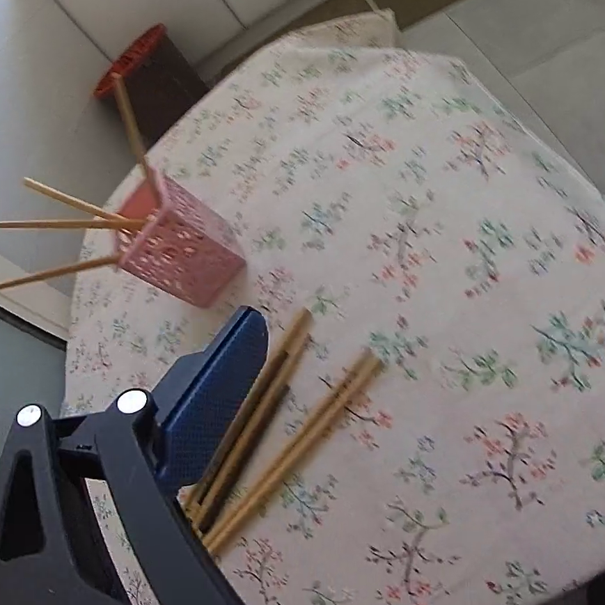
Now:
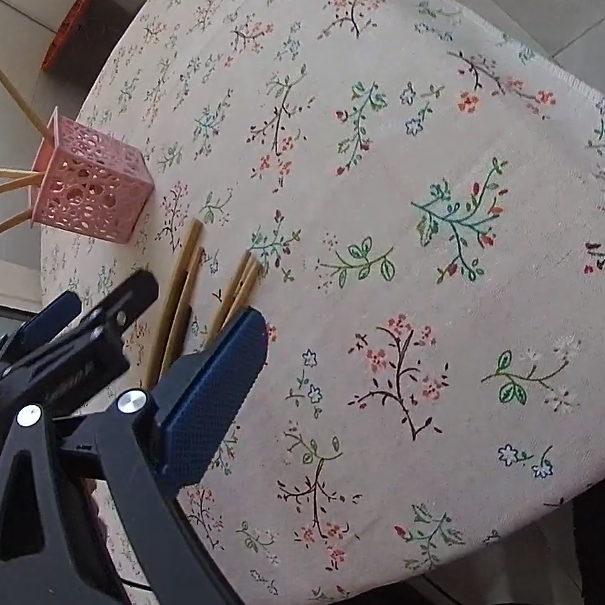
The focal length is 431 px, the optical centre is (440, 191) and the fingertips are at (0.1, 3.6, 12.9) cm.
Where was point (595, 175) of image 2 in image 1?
out of view
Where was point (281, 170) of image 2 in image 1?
[406, 282]
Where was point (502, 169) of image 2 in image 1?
out of view
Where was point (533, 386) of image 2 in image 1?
out of view
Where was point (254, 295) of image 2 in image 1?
[369, 386]
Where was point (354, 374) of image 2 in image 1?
[469, 458]
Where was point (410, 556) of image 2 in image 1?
out of view
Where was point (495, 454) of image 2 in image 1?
[584, 519]
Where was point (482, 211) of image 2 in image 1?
[592, 340]
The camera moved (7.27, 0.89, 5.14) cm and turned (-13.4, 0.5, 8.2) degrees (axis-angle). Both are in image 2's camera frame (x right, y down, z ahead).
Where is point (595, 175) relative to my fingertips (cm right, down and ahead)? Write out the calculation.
Match in image 1: out of view, so can't triangulate
Depth: about 17.3 cm
Right of the camera: about 6.5 cm
Down from the camera: about -0.7 cm
Offset = (right, down, depth) - fingertips = (6.5, -0.7, 17.3) - (0.1, 3.6, 12.9) = (6.4, -4.3, 4.4) cm
Between the fingers? no
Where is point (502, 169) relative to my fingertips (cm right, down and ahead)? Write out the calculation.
Match in image 1: out of view, so can't triangulate
Depth: about 18.5 cm
Right of the camera = (x - centre x) * depth / focal length = (502 - 440) * 18.5 / 431 = 2.7 cm
Down from the camera = (y - centre y) * depth / focal length = (169 - 191) * 18.5 / 431 = -0.9 cm
Offset = (right, down, depth) - fingertips = (2.7, -0.9, 18.5) - (0.1, 3.6, 12.9) = (2.6, -4.5, 5.6) cm
Between the fingers? no
